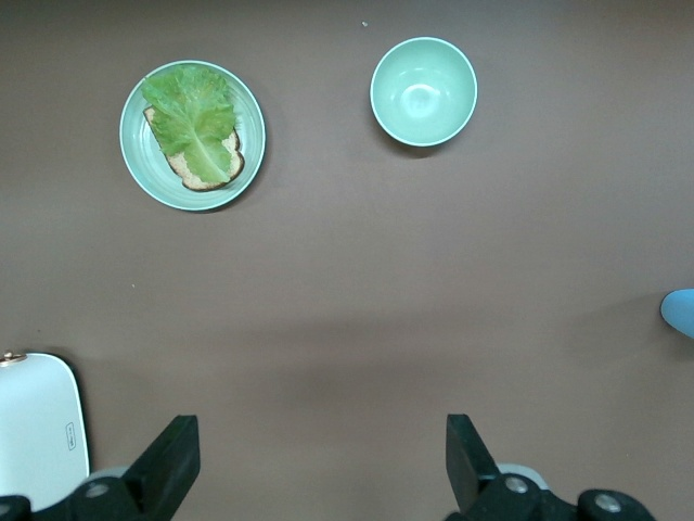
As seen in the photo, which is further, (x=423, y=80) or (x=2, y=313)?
(x=2, y=313)

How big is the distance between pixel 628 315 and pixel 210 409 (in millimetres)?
632

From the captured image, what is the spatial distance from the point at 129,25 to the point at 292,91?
9.58 inches

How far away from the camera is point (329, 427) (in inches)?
24.77

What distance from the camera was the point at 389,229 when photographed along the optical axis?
1.966ft

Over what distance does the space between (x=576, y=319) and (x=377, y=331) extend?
28.9cm

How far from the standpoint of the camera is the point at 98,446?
64.0 cm

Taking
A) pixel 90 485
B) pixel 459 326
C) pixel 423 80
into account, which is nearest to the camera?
pixel 90 485

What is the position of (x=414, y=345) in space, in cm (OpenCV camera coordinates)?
(9.4, 11.8, 61.5)

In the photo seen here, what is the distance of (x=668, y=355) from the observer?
0.611 meters

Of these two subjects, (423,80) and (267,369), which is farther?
(267,369)

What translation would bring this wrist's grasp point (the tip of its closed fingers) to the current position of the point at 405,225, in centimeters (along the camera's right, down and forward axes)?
(8.8, -11.9, 43.4)

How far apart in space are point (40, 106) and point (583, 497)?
752 mm

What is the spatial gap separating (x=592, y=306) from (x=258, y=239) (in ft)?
1.617

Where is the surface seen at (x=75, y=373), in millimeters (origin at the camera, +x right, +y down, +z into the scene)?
(-416, 164, 629)

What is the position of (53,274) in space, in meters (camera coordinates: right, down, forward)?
(-0.438, 0.013, 0.615)

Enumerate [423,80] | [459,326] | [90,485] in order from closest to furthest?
1. [90,485]
2. [423,80]
3. [459,326]

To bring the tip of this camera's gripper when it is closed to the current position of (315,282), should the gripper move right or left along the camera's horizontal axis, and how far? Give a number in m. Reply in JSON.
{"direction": "left", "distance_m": 0.041}

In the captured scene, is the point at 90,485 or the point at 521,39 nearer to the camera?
the point at 90,485

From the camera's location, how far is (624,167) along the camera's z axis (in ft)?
1.921

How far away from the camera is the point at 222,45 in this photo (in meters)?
0.579

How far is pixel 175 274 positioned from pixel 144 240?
65 millimetres

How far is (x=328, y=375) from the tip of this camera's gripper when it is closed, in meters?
0.468

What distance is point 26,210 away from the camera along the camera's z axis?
1.988ft

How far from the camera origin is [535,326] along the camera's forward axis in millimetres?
609

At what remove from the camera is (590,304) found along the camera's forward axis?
0.605m

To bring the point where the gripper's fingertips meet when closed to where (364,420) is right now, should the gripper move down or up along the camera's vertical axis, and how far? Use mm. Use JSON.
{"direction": "down", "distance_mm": 170}
